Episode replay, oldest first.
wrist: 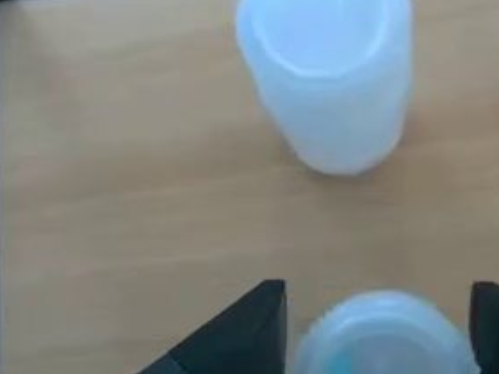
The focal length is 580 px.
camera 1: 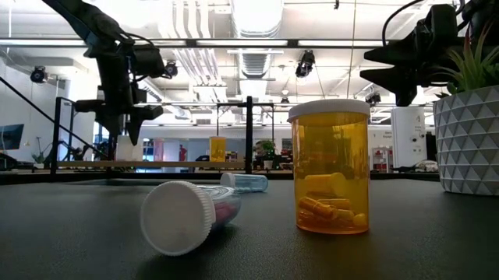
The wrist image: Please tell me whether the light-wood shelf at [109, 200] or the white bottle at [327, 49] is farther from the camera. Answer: The light-wood shelf
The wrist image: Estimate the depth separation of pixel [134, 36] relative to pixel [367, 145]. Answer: About 0.044 m
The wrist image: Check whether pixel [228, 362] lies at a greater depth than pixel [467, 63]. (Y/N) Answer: N
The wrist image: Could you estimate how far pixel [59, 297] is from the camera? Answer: About 0.170 m
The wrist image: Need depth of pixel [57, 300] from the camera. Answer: About 0.170 m
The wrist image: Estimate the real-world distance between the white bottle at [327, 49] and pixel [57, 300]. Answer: About 0.111 m
